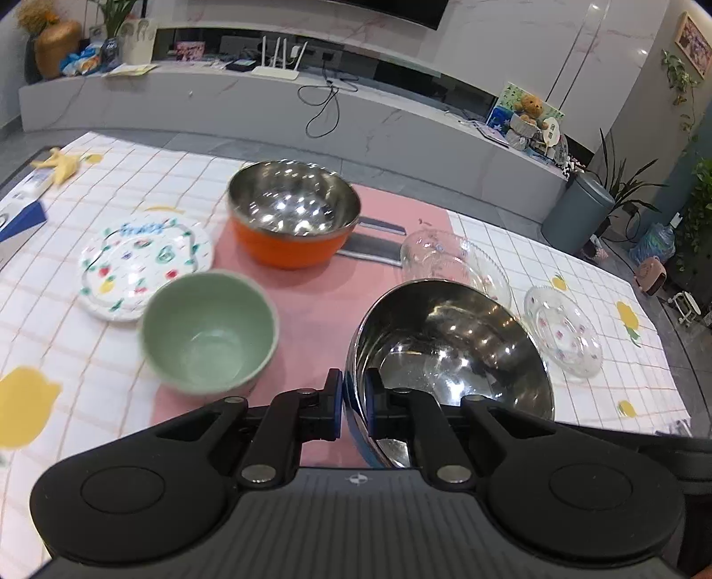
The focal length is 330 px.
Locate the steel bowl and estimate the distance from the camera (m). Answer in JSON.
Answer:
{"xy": [449, 352], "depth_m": 0.199}

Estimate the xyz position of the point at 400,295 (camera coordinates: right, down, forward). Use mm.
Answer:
(23, -1, 177)

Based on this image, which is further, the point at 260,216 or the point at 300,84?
the point at 300,84

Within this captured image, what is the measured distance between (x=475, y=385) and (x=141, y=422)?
0.228 metres

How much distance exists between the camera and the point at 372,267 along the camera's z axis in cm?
35.3

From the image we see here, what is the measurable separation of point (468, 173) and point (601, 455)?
153.1 cm

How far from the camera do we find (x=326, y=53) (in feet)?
3.866

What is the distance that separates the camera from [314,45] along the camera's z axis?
115.0 centimetres

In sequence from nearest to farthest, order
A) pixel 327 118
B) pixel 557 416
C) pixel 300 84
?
pixel 557 416
pixel 300 84
pixel 327 118

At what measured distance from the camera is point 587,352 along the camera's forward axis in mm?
369

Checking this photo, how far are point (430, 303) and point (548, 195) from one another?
162.3 centimetres

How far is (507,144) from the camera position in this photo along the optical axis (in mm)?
1326

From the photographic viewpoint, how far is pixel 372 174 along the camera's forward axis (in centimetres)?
134.3

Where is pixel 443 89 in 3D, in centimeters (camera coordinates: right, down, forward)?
(42.1, -100.5, 134.2)

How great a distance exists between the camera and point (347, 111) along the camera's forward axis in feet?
3.913

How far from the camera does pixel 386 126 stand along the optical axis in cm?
124.2

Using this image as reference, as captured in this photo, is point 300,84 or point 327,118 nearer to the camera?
point 300,84

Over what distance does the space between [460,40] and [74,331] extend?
65.14 inches
